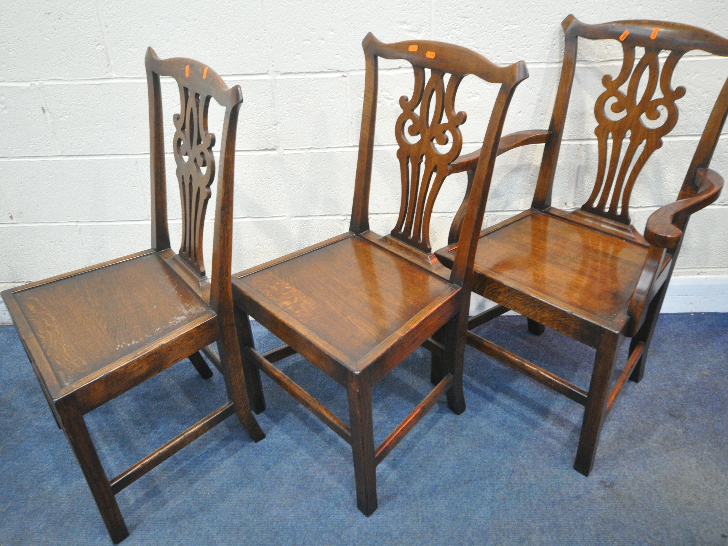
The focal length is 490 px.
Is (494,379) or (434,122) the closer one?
(434,122)

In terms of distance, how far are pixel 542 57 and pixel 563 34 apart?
0.30 ft

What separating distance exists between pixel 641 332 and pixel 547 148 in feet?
2.27

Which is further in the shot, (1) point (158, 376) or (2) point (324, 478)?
(1) point (158, 376)

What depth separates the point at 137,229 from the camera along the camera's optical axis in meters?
1.95

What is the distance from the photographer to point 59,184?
6.06 ft

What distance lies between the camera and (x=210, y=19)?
1543 mm

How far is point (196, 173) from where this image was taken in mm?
1301

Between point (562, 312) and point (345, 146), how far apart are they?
0.94 meters

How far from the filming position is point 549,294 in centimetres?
131

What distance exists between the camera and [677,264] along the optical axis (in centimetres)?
200

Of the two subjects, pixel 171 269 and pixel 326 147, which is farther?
pixel 326 147

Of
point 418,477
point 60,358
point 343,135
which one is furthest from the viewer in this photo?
point 343,135

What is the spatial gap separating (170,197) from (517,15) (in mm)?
1392

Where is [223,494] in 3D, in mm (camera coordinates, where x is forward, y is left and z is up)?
(1436, 415, -652)

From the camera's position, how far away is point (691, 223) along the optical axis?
1.89 metres

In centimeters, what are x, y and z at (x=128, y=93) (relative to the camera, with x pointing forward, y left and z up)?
(167, 81, 62)

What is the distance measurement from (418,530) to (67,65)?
182 cm

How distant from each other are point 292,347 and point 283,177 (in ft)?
2.59

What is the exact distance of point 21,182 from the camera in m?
1.84

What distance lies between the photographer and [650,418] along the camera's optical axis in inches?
63.9

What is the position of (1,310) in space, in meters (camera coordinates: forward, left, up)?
(2.13, 1.59, -0.17)

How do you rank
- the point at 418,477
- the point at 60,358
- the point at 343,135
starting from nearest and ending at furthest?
the point at 60,358, the point at 418,477, the point at 343,135
